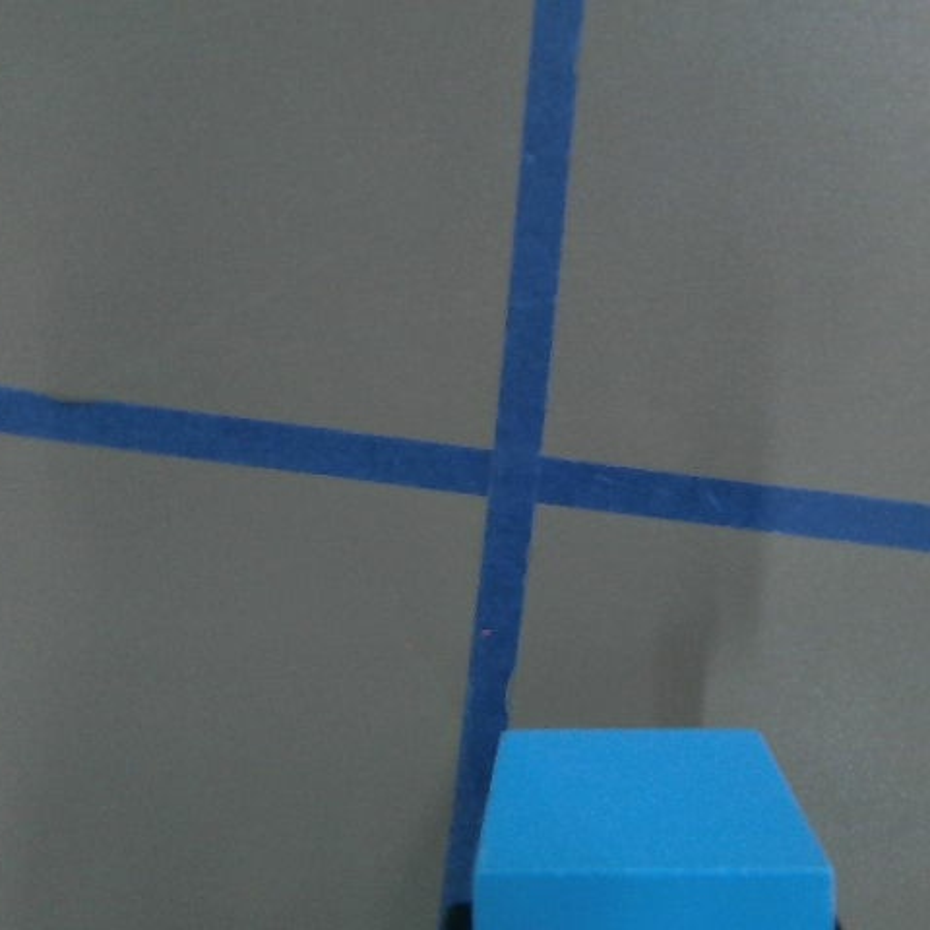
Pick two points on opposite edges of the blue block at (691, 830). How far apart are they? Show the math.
True size ≈ 4.6 cm
Edge pixels: (483, 830), (810, 830)
Size in the image = 810 - 483 = 327 px
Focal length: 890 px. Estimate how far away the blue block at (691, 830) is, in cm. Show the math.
Depth = focal length * true size / size in the image = 890 * 4.6 / 327 = 12.5 cm
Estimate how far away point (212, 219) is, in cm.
18.6
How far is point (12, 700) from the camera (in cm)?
19.8
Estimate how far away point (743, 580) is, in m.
0.191
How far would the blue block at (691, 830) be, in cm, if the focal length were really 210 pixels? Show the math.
Depth = focal length * true size / size in the image = 210 * 4.6 / 327 = 3.0 cm
